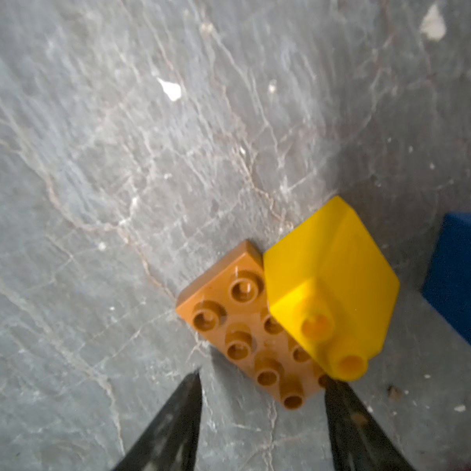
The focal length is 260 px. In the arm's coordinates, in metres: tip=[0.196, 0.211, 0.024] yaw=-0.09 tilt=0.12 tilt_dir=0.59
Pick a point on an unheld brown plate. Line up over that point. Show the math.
Unheld brown plate: pixel (243, 322)
Spot straight below the gripper: (269, 387)
Gap right in the image ≈ -0.008 m
Gap up in the image ≈ 0.028 m
Image right, in the arm's axes = (cos(yaw), sin(yaw)) = (cos(-0.09), sin(-0.09)) = (0.996, -0.090)
Image up, in the arm's axes = (-sin(yaw), cos(yaw)) = (0.090, 0.996)
Move = gap right · image right + gap up · image up = -0.008 · (0.996, -0.090) + 0.028 · (0.090, 0.996) = (-0.005, 0.029) m
Target = tip + move = (0.196, 0.211) + (-0.005, 0.029) = (0.191, 0.240) m
Length of the move = √((-0.005)² + 0.029²) = 0.029 m
Lined up already (within 0.02 m)? 0.029 ≥ 0.02, so no
